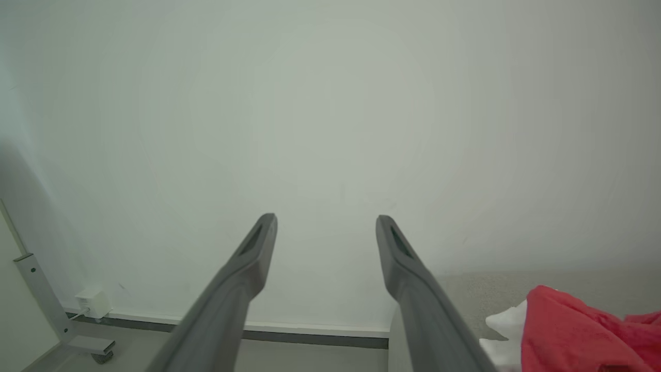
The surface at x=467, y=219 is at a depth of 55.3 centimeters.
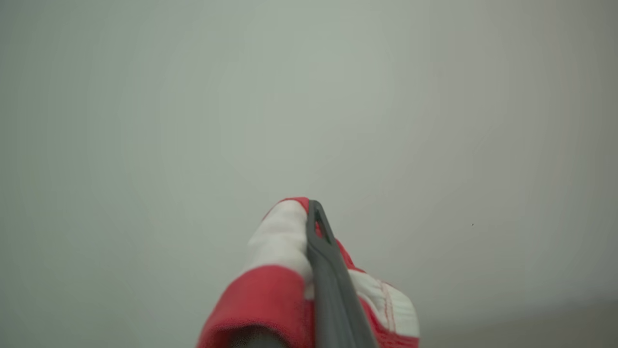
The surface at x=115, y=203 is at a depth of 59.1 centimeters.
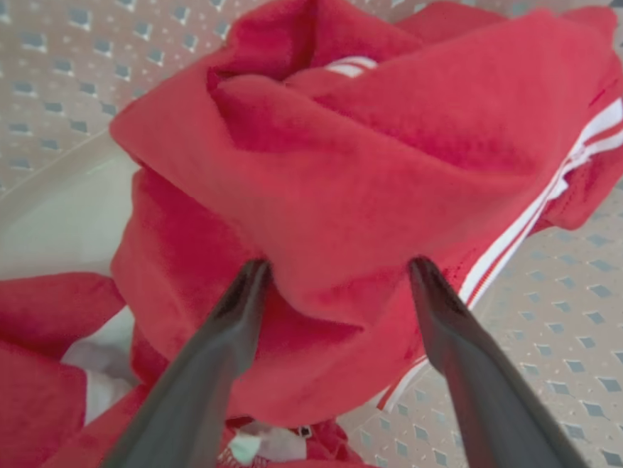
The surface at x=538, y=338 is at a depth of 15.5 centimeters.
